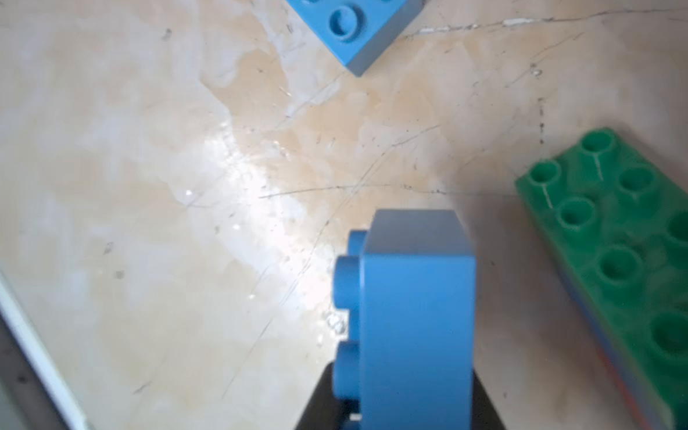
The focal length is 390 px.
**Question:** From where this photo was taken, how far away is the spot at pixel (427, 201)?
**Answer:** 13.4 centimetres

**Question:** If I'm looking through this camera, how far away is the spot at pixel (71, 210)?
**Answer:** 16.8 centimetres

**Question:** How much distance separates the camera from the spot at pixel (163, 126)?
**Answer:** 15.4 centimetres

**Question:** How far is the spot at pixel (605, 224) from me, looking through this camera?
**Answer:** 8.9 centimetres

